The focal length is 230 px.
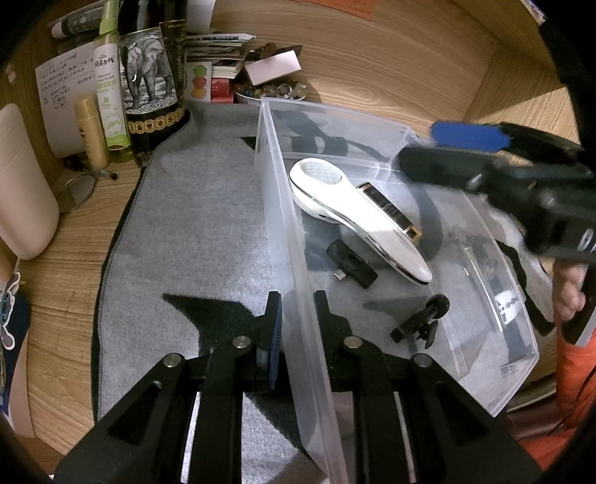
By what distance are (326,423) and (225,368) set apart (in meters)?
0.037

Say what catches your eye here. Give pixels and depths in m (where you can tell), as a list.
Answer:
- green spray bottle [111,93]
- small black plug adapter [352,264]: 0.170 m
- elephant label [148,82]: 0.134 m
- clear plastic bin [277,208]
- grey mat [194,231]: 0.167 m
- pale container [22,185]

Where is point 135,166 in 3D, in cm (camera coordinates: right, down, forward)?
(-19.4, -8.9, 21.2)

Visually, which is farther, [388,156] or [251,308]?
[388,156]

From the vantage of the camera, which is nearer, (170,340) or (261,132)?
(170,340)

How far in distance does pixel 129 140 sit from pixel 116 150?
0.085ft

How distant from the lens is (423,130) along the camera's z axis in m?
0.433

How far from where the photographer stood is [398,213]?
210mm

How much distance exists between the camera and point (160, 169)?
0.618ft

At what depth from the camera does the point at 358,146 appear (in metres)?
0.224

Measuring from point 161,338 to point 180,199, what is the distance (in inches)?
4.73

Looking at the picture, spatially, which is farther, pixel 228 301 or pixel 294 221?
pixel 228 301

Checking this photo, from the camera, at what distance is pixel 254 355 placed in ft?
0.241

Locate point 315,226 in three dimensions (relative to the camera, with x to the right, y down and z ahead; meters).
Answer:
(0.015, -0.012, 0.194)

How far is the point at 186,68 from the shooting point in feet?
0.618

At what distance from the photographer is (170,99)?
16.5 centimetres

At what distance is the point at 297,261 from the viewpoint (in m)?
0.085

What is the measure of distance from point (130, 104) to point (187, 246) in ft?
0.502
